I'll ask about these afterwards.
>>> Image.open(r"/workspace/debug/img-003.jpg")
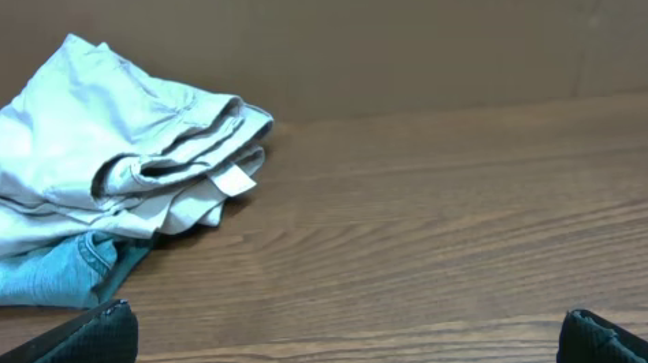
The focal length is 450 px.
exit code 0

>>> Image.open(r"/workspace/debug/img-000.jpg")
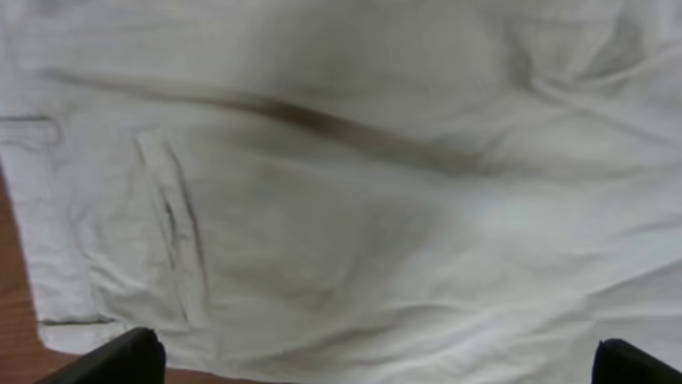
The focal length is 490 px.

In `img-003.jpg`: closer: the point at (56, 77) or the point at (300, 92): the point at (56, 77)
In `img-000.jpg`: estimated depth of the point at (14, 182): 31.9 centimeters
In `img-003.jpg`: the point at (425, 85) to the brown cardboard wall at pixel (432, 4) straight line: 10.6 centimeters
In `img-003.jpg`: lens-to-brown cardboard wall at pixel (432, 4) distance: 53.0 centimeters
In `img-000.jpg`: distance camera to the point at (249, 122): 28.0 centimeters
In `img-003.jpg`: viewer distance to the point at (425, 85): 59.0 centimeters
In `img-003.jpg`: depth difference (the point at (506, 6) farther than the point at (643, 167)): 9.7 centimeters
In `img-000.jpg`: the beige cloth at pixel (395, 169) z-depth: 27.9 centimeters
